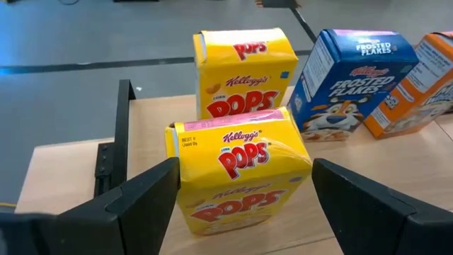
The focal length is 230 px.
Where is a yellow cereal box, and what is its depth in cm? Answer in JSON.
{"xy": [241, 151], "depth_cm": 11.5}
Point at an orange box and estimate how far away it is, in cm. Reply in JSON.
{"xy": [419, 100], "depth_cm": 22.6}
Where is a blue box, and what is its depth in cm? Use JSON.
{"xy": [361, 60], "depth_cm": 17.7}
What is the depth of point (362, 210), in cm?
7.2
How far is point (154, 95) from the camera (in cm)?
161.9
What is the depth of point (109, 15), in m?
2.132
